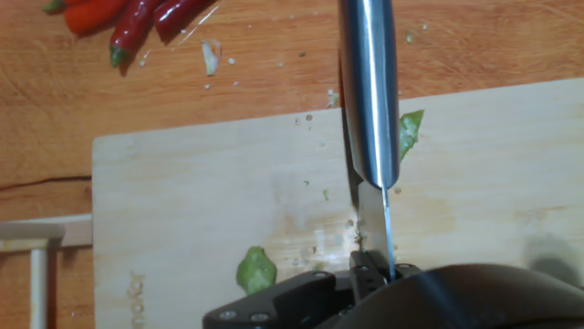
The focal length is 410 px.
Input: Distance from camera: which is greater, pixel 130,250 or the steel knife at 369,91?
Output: Pixel 130,250.
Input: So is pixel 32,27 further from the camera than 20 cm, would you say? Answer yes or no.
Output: Yes.
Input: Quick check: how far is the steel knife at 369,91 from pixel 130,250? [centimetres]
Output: About 17.1 cm.
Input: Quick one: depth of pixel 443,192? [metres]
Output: About 0.238 m.
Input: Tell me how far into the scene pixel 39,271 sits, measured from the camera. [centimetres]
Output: About 25.4 cm.
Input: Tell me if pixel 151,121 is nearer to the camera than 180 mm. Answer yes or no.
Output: No.
